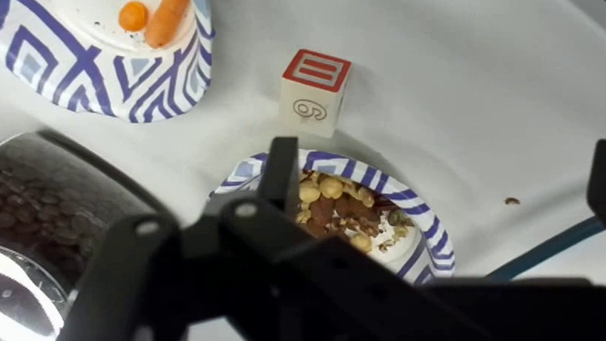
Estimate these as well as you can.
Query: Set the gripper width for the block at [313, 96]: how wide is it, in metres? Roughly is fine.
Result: ~0.03 metres
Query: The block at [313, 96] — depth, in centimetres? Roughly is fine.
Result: ~27 centimetres
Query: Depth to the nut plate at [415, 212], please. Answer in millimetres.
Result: ~286 millimetres
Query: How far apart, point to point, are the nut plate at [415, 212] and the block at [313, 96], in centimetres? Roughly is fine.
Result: ~8 centimetres
